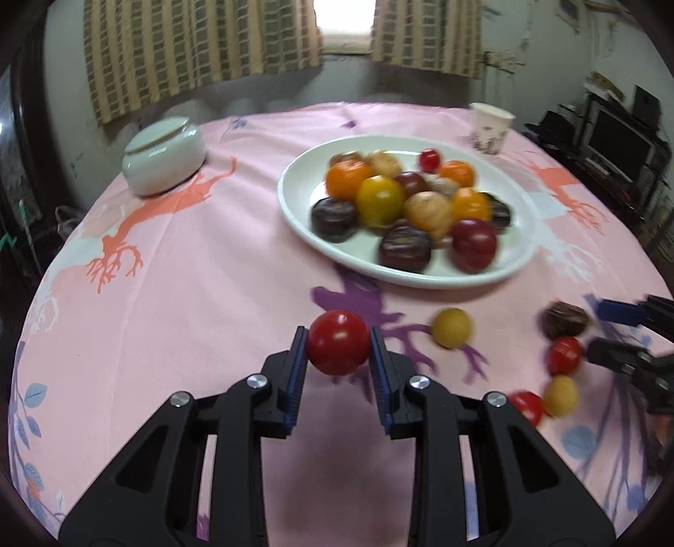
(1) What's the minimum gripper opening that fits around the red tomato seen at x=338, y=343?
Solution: 2.8 cm
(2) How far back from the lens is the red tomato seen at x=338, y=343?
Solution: 10.1 cm
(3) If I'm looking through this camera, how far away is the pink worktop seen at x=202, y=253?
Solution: 20.8 cm
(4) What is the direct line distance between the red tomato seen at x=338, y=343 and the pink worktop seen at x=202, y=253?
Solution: 16.6 cm
